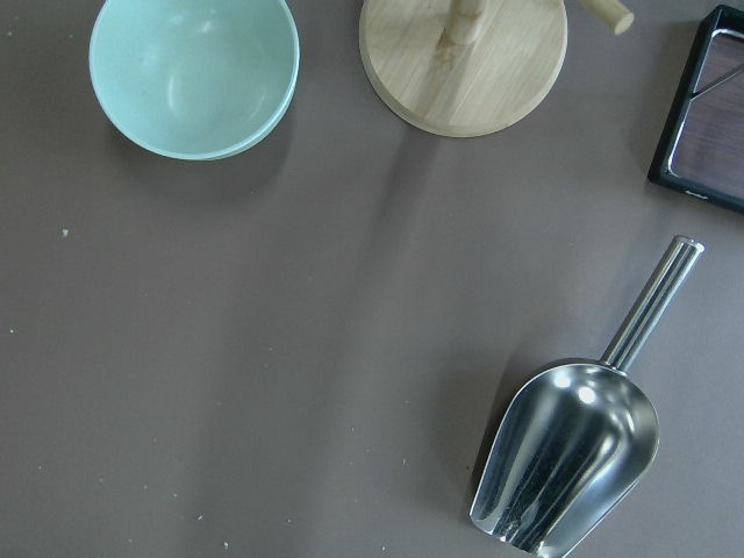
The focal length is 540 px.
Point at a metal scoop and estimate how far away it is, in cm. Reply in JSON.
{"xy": [577, 436], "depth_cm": 35.9}
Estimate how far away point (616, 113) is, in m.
0.392
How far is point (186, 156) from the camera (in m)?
0.340
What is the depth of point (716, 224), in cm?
38.8
